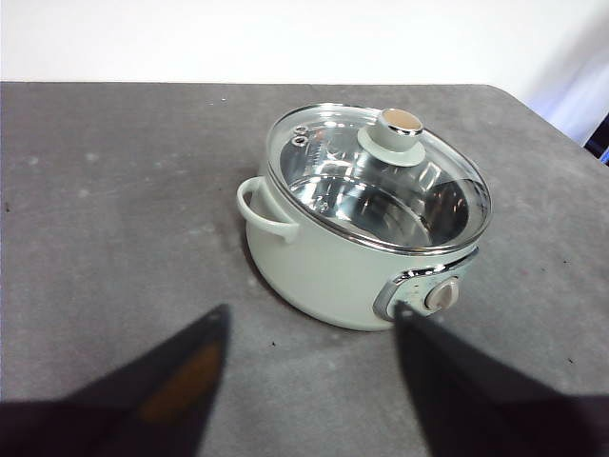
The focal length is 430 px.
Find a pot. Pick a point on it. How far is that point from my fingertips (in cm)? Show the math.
Where the fingertips would meet: pixel (311, 316), depth ≈ 13.3 cm
Pot: pixel (366, 224), depth ≈ 53.9 cm
Ahead = object depth − fingertip depth = 53.9 − 13.3 = 40.6 cm
Right of the fingertips ≈ 6.9 cm
Down from the fingertips ≈ -3.3 cm
Distance = √(ahead² + right² + down²) = √(40.6² + 6.9² + (-3.3)²) = 41.3 cm
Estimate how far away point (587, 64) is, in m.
1.244
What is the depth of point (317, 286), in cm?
40.1
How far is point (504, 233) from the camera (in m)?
0.646
